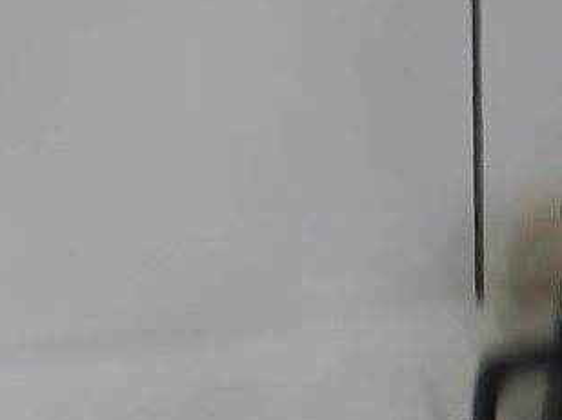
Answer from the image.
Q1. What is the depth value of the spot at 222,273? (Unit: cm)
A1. 45.2 centimeters.

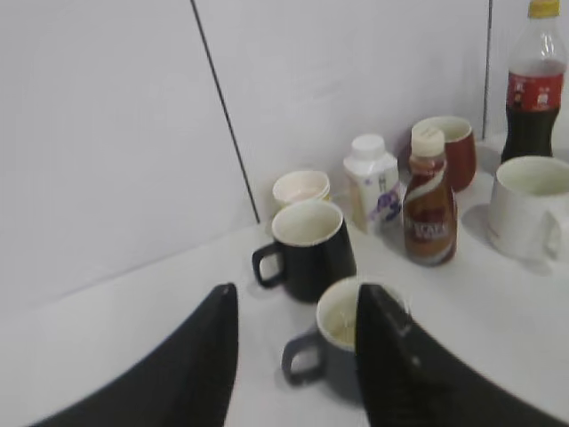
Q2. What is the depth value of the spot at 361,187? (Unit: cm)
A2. 54.0 centimeters.

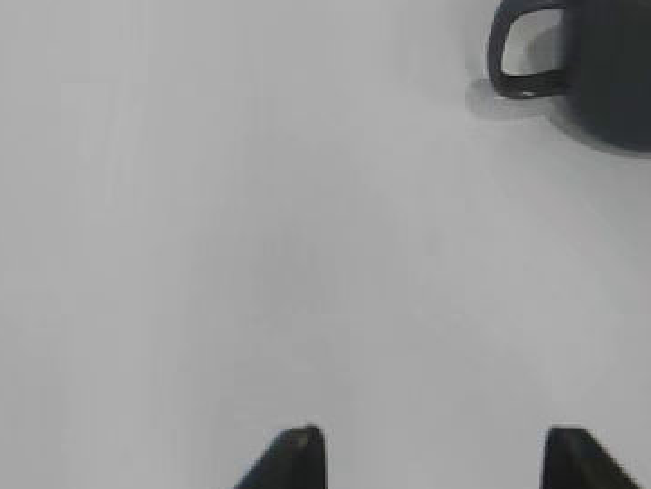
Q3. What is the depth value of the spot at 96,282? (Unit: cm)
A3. 40.5 centimeters.

